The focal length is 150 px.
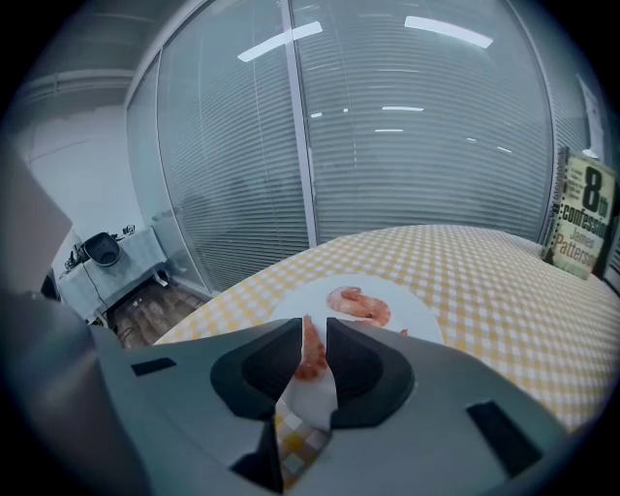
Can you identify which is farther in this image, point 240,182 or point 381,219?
point 240,182

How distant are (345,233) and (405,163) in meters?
0.320

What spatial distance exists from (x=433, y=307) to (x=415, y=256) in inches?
4.48

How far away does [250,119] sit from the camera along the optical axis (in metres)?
0.443

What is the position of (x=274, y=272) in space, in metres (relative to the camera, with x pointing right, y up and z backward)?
(-0.057, -0.041, -0.224)

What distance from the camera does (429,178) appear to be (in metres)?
0.367

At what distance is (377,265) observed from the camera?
0.678ft

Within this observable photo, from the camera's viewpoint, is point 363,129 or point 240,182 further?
point 240,182

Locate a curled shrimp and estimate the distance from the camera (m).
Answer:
[359, 307], 0.136 m

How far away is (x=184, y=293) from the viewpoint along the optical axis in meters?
1.264

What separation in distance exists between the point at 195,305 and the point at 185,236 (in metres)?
0.663

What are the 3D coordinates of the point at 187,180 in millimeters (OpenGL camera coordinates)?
(-734, 392, -673)

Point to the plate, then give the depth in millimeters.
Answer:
(418, 313), 116 millimeters

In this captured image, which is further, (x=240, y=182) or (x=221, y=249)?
(x=221, y=249)

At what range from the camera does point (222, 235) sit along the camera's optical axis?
77.3cm

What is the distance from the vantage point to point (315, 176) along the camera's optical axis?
486 mm

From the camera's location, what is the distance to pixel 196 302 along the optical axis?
3.743 ft

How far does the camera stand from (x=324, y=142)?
424 mm

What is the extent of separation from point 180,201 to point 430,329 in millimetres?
1249
